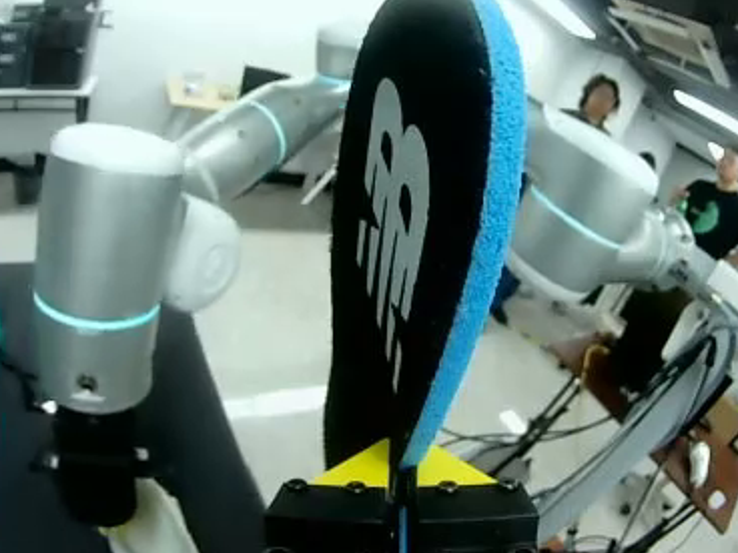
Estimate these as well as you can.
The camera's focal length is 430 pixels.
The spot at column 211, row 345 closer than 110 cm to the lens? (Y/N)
N
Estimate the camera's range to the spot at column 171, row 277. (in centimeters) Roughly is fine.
28 cm.
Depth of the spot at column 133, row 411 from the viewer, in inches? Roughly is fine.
It's roughly 12 in from the lens.
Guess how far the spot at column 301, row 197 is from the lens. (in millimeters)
Maybe 3482 mm.
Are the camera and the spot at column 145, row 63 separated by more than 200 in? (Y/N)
N
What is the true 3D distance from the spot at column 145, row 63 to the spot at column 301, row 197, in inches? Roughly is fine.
Best guess: 67 in.
